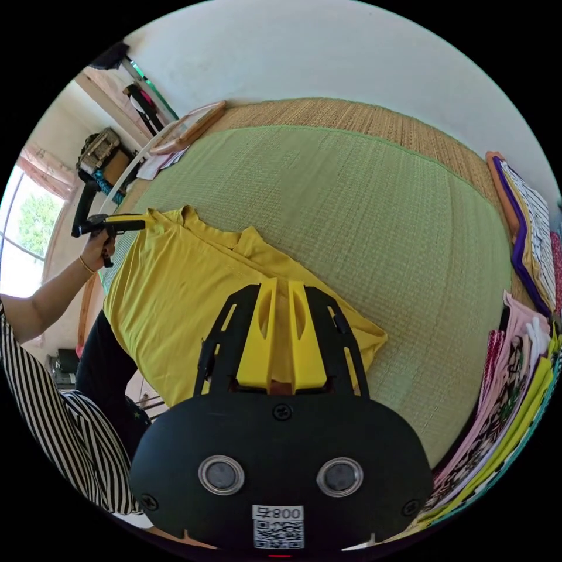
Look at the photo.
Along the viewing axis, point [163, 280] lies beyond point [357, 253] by 8.1 centimeters.
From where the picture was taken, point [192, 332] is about 27.0 centimeters away.
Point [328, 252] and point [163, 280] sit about 36.0 centimeters from each other.
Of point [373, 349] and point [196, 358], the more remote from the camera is point [196, 358].
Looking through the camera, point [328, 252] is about 25.6 centimeters away.
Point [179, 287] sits 30.6 centimeters from the camera.
